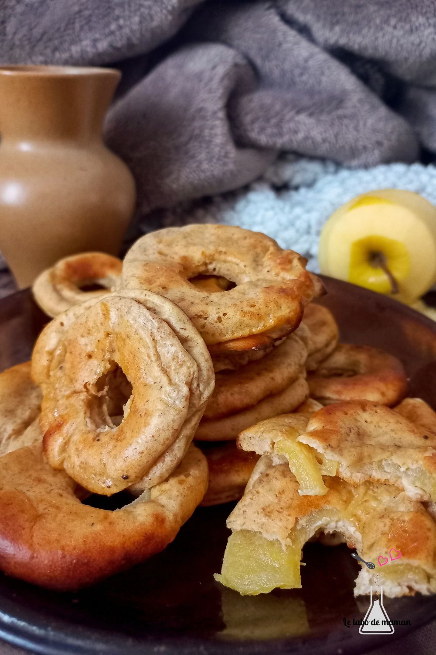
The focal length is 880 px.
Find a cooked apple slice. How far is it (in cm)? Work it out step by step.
Pixel: (259, 564)
Edge pixels: (223, 560), (299, 568)
Apparent span = sqrt((299 - 223)^2 + (568 - 560)^2) = 76 px
Physical span: about 3.0 cm
Depth = focal length * physical span / apparent span = 880 * 3.0 / 76 = 34.7 cm
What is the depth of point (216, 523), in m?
0.382
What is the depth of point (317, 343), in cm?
46.2
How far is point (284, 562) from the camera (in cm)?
34.7
